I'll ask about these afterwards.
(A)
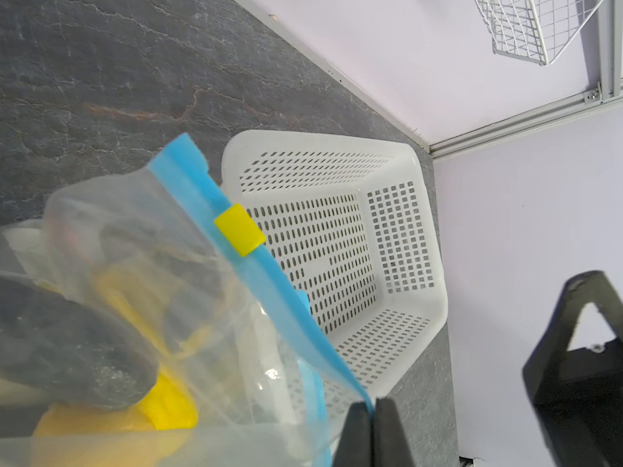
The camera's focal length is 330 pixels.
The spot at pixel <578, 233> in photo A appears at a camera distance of 63 centimeters.
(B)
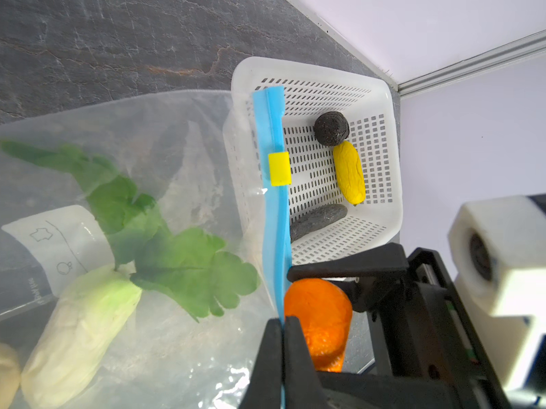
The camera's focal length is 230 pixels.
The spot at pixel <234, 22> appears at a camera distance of 33 centimeters.
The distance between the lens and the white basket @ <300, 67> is 27 centimeters.
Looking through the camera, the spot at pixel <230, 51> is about 33 centimeters away.
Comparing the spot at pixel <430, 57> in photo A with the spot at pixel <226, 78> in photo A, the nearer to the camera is the spot at pixel <226, 78> in photo A.
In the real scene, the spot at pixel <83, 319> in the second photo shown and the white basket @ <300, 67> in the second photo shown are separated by 30 centimeters, point to point.
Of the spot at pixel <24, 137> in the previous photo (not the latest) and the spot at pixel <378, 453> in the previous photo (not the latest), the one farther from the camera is the spot at pixel <24, 137> in the previous photo (not the latest).
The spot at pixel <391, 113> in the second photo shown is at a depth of 43 centimeters.
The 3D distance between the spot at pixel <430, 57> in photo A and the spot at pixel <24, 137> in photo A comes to 54 centimeters.
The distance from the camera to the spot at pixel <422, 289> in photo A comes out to 51 centimeters.
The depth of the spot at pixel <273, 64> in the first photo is 45 centimeters.
